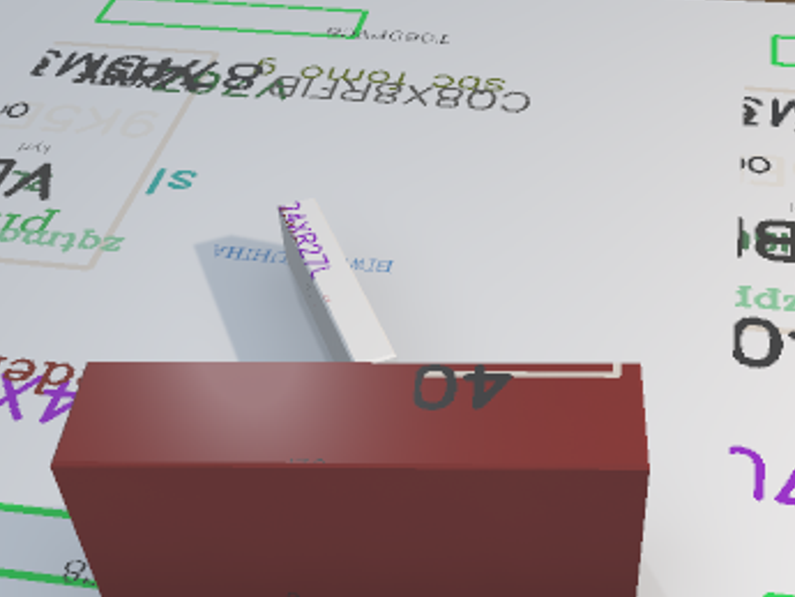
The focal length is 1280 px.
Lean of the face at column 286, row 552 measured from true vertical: 0 deg
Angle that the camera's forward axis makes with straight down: 50 deg
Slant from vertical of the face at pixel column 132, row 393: 90 deg
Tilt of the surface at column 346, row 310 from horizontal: 1 deg
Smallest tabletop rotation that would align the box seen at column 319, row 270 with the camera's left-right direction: 71 deg
